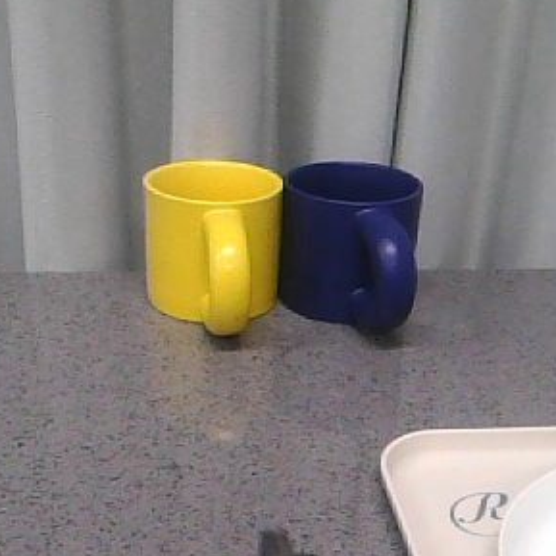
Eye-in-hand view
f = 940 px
Operator: Width across the yellow mug, please. Reply in plain English.
Robot: Something like 3.3 inches.
Operator: Tell me the distance from the camera to the yellow mug. Reply in plain English.
Robot: It's 22.0 inches away.
